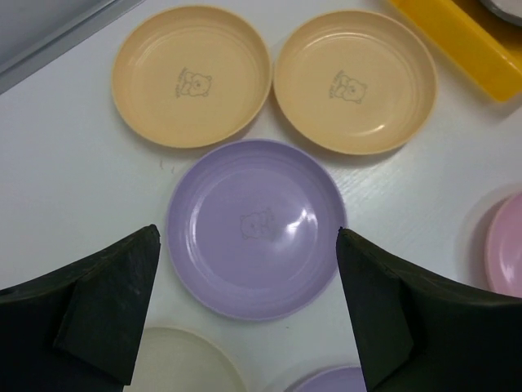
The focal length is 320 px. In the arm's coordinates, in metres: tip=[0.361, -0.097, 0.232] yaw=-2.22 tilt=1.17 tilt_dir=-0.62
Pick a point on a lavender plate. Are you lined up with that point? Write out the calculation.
Lavender plate: at (256, 216)
Going straight down, the gripper lands at: (268, 269)
Offset right in the picture ≈ -0.014 m
Offset up in the picture ≈ 0.060 m
Picture right, in the arm's axes = (cos(yaw), sin(yaw)) = (cos(-2.22), sin(-2.22)) = (-0.605, -0.797)
Picture up, in the arm's axes = (-sin(yaw), cos(yaw)) = (0.797, -0.605)
Move = offset right · picture right + offset up · picture up = -0.014 · (-0.605, -0.797) + 0.060 · (0.797, -0.605) = (0.056, -0.025) m
Target = tip + move = (0.361, -0.097) + (0.056, -0.025) = (0.417, -0.122) m
Distance to move = √(0.056² + (-0.025)²) = 0.061 m
Lined up (within 0.02 m)? 0.061 ≥ 0.02, so no
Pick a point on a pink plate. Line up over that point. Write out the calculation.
Pink plate: at (504, 237)
Going straight down, the gripper lands at: (268, 269)
Offset right in the picture ≈ 0.270 m
Offset up in the picture ≈ 0.033 m
Picture right, in the arm's axes = (cos(yaw), sin(yaw)) = (cos(-2.22), sin(-2.22)) = (-0.605, -0.797)
Picture up, in the arm's axes = (-sin(yaw), cos(yaw)) = (0.797, -0.605)
Move = offset right · picture right + offset up · picture up = 0.270 · (-0.605, -0.797) + 0.033 · (0.797, -0.605) = (-0.137, -0.235) m
Target = tip + move = (0.361, -0.097) + (-0.137, -0.235) = (0.224, -0.332) m
Distance to move = √((-0.137)² + (-0.235)²) = 0.272 m
Lined up before moving (within 0.02 m)? 0.272 ≥ 0.02, so no
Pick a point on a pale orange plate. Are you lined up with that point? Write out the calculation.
Pale orange plate: at (192, 69)
Going straight down, the gripper lands at: (268, 269)
Offset right in the picture ≈ -0.095 m
Offset up in the picture ≈ 0.254 m
Picture right, in the arm's axes = (cos(yaw), sin(yaw)) = (cos(-2.22), sin(-2.22)) = (-0.605, -0.797)
Picture up, in the arm's axes = (-sin(yaw), cos(yaw)) = (0.797, -0.605)
Move = offset right · picture right + offset up · picture up = -0.095 · (-0.605, -0.797) + 0.254 · (0.797, -0.605) = (0.260, -0.078) m
Target = tip + move = (0.361, -0.097) + (0.260, -0.078) = (0.621, -0.175) m
Distance to move = √(0.260² + (-0.078)²) = 0.271 m
Lined up (within 0.02 m)? 0.271 ≥ 0.02, so no
